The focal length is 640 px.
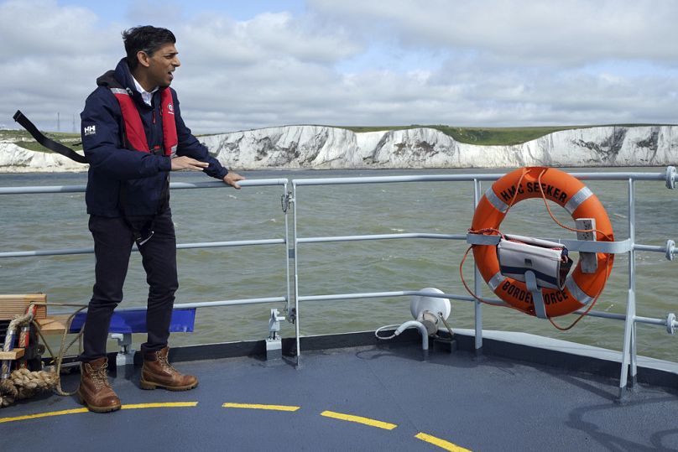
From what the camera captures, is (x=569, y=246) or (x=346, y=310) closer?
(x=569, y=246)

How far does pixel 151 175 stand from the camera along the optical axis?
2.43m

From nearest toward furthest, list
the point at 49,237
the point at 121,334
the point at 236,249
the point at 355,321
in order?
the point at 121,334 → the point at 355,321 → the point at 236,249 → the point at 49,237

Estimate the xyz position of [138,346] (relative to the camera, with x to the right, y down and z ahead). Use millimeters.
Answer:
(-2049, 1232, 6508)

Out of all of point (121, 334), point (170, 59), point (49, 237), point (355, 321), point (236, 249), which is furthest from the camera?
point (49, 237)

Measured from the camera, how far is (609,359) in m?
2.84

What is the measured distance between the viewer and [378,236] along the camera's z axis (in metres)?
3.16

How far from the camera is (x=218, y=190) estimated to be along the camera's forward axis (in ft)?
120

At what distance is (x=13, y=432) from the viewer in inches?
93.5

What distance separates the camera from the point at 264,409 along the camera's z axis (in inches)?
101

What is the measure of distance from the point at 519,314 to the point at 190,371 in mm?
5909

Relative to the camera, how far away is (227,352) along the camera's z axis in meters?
3.26

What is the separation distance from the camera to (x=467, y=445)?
2.20m

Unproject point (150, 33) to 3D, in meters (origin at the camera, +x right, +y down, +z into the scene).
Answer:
(-0.74, -0.76, 2.51)

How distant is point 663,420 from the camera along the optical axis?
2383 mm

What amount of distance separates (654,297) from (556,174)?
306 inches

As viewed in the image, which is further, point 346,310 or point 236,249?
point 236,249

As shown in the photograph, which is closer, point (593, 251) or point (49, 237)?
point (593, 251)

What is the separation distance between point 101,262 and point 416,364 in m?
1.53

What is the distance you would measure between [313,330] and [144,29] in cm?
524

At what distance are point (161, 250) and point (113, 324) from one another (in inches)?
20.7

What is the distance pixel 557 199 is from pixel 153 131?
175 centimetres

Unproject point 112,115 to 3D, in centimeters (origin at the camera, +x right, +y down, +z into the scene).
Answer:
(-88, -43, 246)
